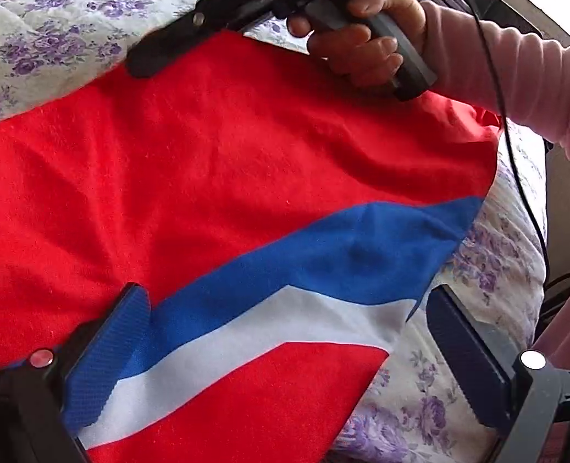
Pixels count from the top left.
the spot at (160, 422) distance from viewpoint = 9 centimetres
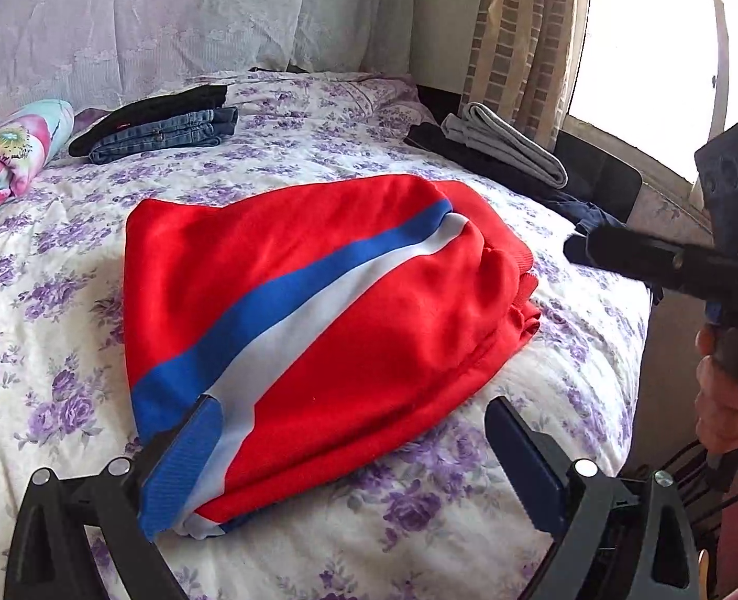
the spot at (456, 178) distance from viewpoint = 49 centimetres
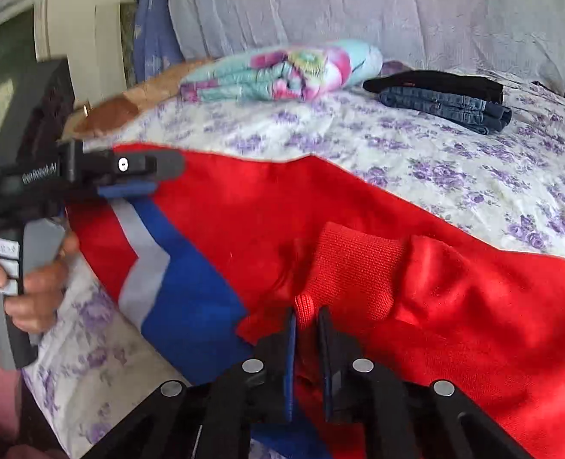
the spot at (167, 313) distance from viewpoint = 14 centimetres
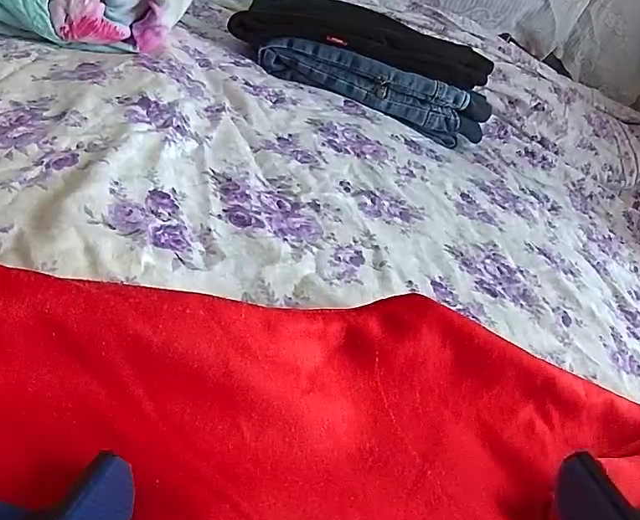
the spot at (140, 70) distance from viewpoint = 33 centimetres
